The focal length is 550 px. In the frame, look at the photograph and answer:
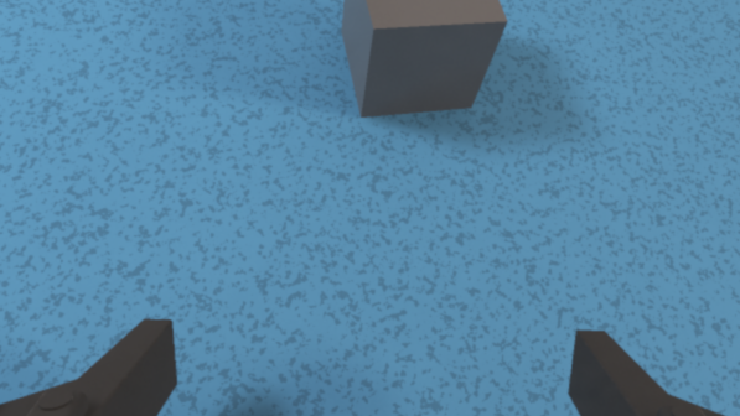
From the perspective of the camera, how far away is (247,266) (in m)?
0.151

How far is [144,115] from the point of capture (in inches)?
6.72

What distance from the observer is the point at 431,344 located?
0.478ft

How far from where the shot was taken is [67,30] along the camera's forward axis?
18.3 centimetres

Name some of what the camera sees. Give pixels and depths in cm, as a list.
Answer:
- cube [419, 46]: 15.5 cm

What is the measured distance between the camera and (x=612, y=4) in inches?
8.61

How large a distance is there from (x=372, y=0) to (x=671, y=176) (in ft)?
0.371

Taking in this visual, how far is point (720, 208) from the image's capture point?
0.177 metres

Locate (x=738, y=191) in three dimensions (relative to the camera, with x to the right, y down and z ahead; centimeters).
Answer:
(12.2, -0.6, 18.1)

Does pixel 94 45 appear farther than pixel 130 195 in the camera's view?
Yes

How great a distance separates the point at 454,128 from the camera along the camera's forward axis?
18.1 cm

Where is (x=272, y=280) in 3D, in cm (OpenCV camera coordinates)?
(-2.6, 2.0, 15.0)

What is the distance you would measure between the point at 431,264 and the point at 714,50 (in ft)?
0.492

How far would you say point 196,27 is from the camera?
0.623 ft

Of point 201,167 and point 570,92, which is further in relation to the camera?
point 570,92

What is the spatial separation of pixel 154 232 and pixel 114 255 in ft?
0.038

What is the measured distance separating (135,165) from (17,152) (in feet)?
0.108

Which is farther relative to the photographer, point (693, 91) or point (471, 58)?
point (693, 91)
